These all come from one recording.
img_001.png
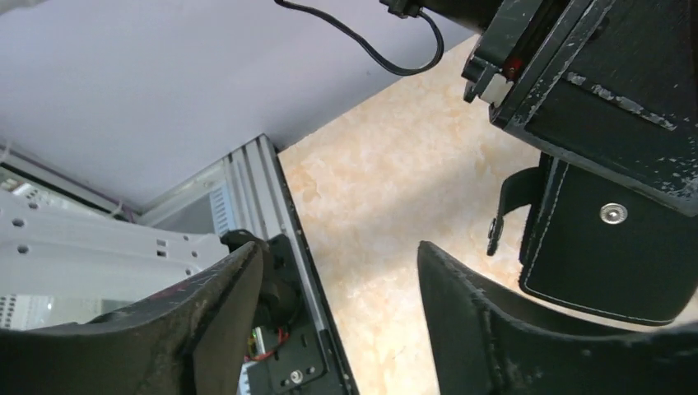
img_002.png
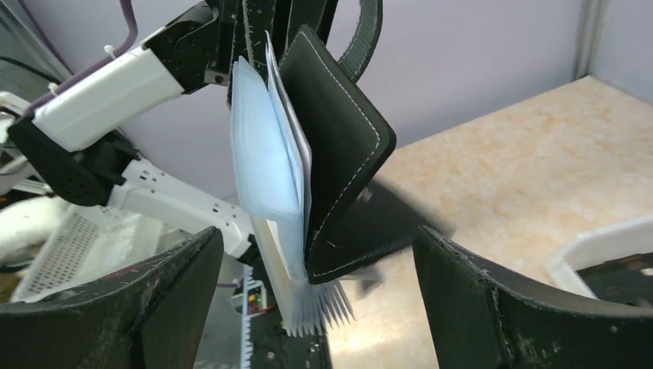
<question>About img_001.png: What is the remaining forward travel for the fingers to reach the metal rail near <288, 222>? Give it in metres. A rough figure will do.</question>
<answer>Roughly 0.24 meters</answer>
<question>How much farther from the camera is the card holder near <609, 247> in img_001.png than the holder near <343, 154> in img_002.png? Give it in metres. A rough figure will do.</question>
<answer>0.03 meters</answer>
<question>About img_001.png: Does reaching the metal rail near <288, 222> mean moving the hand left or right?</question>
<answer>Left</answer>
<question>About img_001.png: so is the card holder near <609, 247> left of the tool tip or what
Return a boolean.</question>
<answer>False</answer>
